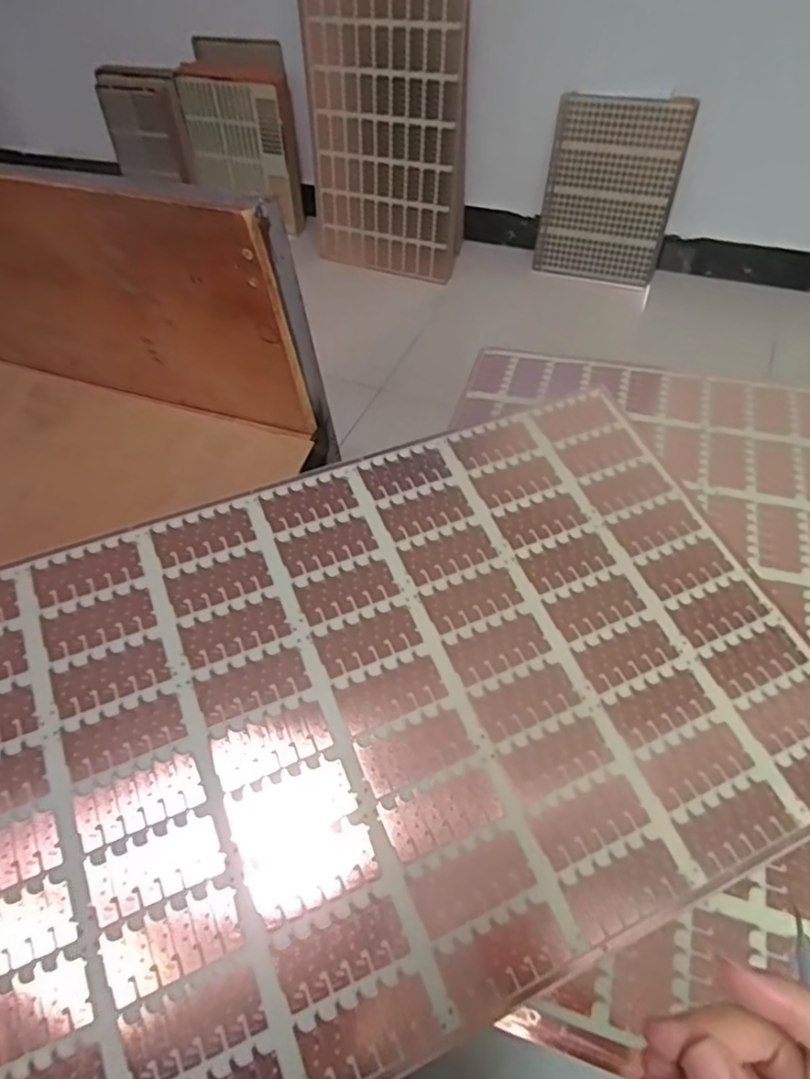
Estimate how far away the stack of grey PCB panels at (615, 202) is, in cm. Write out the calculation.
Edge pixels: (628, 96), (596, 280)
Real size ≈ 45.2 cm
Apparent size = √((628 − 596)² + (280 − 96)²) = 187 px
Focal length ≈ 600 px
Distance from the camera = focal length × real size ÷ apparent size = 600 × 45.2 ÷ 187 = 145.0 cm
